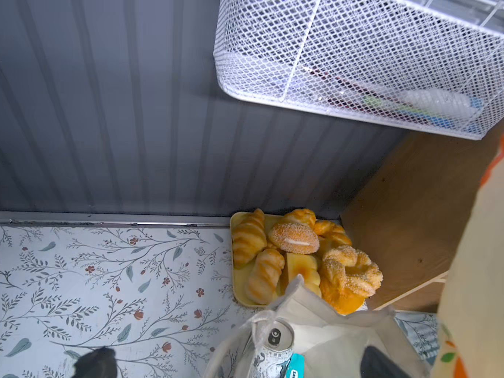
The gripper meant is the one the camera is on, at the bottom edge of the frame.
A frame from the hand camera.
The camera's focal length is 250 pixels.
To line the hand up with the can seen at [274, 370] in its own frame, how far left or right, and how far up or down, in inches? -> right: 2.0 in, down: 8.3 in
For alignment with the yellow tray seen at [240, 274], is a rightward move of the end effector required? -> yes
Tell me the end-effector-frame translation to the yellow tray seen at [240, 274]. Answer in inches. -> right: 0.5 in, down: 9.6 in, forward: 14.2 in
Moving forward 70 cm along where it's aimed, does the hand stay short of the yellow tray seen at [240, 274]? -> no
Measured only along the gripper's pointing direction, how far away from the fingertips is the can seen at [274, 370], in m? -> approx. 0.137 m
